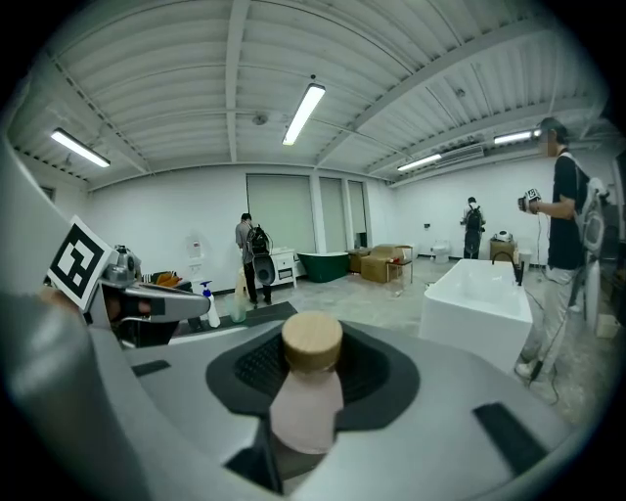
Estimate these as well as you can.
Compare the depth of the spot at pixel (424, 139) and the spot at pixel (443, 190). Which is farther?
the spot at pixel (443, 190)

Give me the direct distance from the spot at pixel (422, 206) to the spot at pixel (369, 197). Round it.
5 ft

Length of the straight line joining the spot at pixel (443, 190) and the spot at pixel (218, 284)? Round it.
18 ft

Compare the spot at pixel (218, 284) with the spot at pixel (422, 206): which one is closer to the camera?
the spot at pixel (218, 284)

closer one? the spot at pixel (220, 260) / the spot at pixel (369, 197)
the spot at pixel (220, 260)

